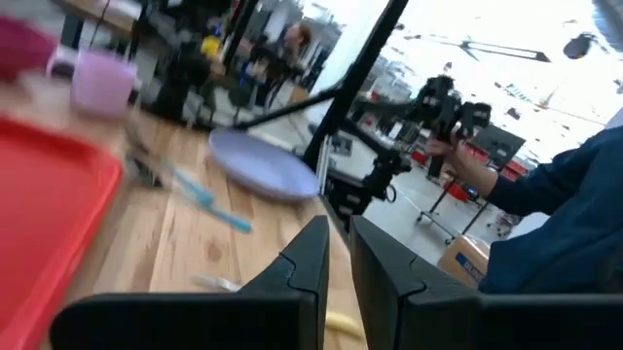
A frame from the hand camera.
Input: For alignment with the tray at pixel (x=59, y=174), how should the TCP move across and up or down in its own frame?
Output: left 31.0 cm; down 6.6 cm
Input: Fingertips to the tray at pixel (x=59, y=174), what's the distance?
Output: 40.3 cm
